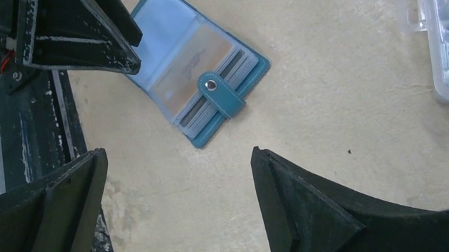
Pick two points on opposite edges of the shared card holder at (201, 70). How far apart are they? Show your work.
Physical size ≈ 9.7 cm
Opposite edges: (156, 102), (213, 23)
Apparent size = √((213 - 156)² + (102 - 23)²) = 97 px
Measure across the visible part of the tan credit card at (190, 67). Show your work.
Physical size ≈ 9.0 cm
Opposite edges: (161, 103), (221, 32)
Apparent size = √((221 - 161)² + (103 - 32)²) = 93 px
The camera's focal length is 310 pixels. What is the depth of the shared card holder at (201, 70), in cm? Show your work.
Depth = focal length × physical size / apparent size = 310 × 9.7 / 97 = 31.0 cm
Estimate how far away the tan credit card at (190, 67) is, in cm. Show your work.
Depth = focal length × physical size / apparent size = 310 × 9.0 / 93 = 30.0 cm
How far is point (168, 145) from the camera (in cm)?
31.3
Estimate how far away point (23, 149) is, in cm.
41.6
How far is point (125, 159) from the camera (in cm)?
33.7
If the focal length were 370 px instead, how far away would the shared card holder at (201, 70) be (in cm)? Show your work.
Depth = focal length × physical size / apparent size = 370 × 9.7 / 97 = 37.0 cm
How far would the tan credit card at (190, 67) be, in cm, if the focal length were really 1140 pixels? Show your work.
Depth = focal length × physical size / apparent size = 1140 × 9.0 / 93 = 110.3 cm
